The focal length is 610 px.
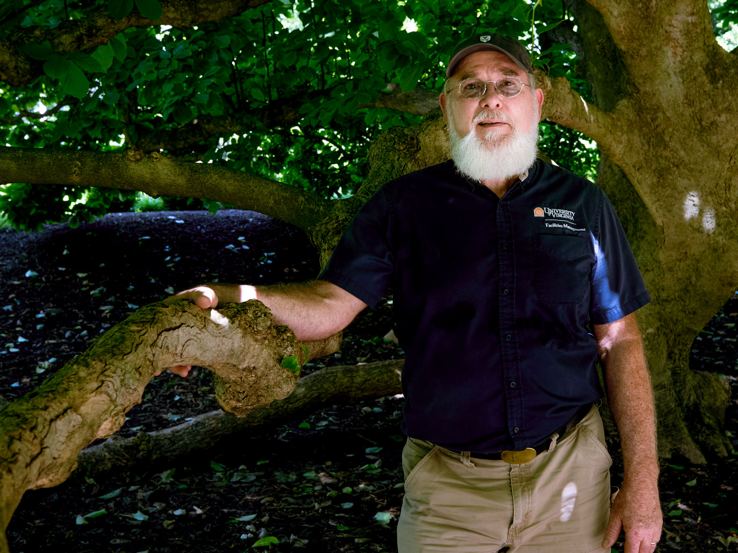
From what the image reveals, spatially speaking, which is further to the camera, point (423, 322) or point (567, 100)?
point (567, 100)

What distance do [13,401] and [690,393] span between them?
4.48 meters

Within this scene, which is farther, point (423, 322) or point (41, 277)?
point (41, 277)

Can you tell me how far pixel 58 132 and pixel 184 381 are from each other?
2.45 meters

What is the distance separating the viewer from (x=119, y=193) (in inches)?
290

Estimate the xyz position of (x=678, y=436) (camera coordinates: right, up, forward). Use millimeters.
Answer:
(2220, -1146, 4310)

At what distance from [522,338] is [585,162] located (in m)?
7.88

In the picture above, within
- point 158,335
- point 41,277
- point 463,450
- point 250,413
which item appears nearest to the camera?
point 158,335

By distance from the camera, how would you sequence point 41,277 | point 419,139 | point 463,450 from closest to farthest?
point 463,450 → point 419,139 → point 41,277

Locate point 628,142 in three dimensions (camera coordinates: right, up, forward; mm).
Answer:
(1677, 867, 3888)

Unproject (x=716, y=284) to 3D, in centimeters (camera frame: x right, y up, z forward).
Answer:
(237, -6, 410)

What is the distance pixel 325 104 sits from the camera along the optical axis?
4.51m

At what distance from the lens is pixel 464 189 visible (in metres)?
2.26

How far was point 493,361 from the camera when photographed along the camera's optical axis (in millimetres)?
2045

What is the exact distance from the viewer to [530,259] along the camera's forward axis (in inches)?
84.1

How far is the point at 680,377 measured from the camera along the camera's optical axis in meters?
4.37

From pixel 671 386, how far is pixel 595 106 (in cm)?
208

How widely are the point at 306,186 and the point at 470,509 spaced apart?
22.3 feet

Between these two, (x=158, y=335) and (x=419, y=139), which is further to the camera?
(x=419, y=139)

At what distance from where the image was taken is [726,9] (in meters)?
6.68

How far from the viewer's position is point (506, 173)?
229cm

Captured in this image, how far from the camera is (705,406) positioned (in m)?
4.58

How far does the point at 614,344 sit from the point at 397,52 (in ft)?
7.96
